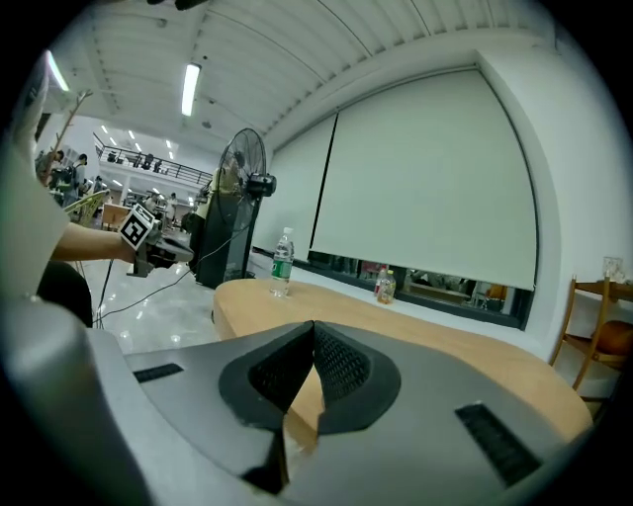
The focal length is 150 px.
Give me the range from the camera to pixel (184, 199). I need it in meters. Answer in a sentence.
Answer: Measured from the camera, pixel (184, 199) is 6.07 m away.
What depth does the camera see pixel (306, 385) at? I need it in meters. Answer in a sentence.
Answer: The distance from the camera to pixel (306, 385) is 0.15 m.
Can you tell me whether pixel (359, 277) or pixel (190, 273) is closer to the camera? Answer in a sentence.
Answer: Depth-wise, of pixel (359, 277) and pixel (190, 273), the nearer is pixel (359, 277).
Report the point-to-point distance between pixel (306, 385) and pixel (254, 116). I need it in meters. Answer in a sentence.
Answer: The 3D distance between pixel (306, 385) and pixel (254, 116) comes to 3.50 m.
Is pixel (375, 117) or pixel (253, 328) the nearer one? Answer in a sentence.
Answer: Pixel (375, 117) and pixel (253, 328) differ in depth, and the closer of them is pixel (253, 328).
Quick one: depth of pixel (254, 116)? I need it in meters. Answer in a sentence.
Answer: The distance between the camera and pixel (254, 116) comes out to 2.11 m.
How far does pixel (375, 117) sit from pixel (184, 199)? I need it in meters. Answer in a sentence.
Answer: The estimated distance from pixel (375, 117) to pixel (184, 199) is 9.02 m.
